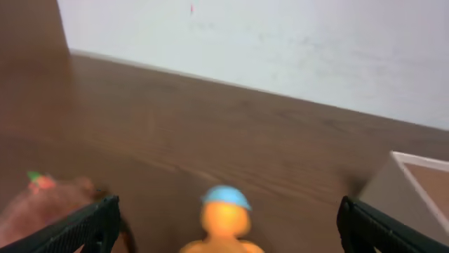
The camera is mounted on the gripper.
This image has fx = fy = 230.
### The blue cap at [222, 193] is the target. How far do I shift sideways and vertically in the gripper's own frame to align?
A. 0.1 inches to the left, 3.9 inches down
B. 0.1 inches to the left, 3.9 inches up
A

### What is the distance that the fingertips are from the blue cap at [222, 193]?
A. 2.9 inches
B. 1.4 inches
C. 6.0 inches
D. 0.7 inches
C

